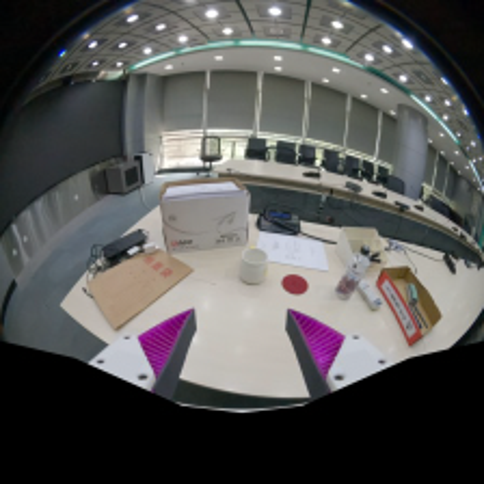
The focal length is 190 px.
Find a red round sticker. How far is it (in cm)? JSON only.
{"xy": [294, 284], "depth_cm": 60.0}
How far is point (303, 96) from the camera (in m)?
3.855
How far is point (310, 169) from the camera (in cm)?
242.6
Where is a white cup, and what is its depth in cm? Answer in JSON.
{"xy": [253, 273], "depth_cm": 56.5}
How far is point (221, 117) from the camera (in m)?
4.241
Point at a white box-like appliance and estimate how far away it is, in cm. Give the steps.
Location: (206, 214)
Edges: (163, 216), (247, 216)
Apparent size = 247 - 163 = 84 px
Real size ~ 30.2 cm
Distance = focal length * real size / apparent size = 190 * 30.2 / 84 = 68.3 cm
